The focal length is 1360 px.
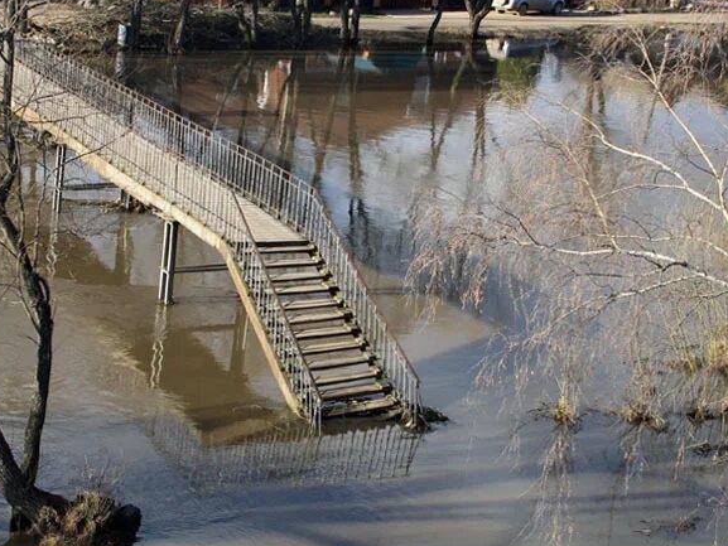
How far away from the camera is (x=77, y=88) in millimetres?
26939

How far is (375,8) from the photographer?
181 ft

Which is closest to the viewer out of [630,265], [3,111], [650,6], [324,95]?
[3,111]

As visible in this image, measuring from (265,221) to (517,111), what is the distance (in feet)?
64.9

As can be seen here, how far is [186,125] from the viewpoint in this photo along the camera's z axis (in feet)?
79.0

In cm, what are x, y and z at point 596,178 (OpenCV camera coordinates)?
(417, -170, 2430)

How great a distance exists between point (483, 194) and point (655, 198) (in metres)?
4.37

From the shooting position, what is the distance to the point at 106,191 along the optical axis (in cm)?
2848

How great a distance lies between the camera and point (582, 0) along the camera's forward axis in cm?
6067

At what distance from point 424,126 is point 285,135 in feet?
14.4

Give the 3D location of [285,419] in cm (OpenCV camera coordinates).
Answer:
(-104, 196, 1843)

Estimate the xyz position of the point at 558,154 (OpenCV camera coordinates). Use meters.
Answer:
(2.41, -1.47, 16.77)

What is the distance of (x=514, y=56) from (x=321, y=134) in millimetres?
16760

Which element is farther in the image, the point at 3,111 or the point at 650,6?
the point at 650,6

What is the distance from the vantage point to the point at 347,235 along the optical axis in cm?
2655

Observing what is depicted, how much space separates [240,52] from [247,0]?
15.3 feet

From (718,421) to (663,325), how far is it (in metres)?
1.76

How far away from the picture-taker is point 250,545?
1509cm

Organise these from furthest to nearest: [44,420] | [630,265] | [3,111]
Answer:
[630,265] > [44,420] > [3,111]

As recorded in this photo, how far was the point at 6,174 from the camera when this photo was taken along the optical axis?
540 inches

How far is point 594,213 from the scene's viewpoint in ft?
46.3

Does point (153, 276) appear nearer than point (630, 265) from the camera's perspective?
No

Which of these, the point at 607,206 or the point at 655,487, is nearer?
the point at 655,487
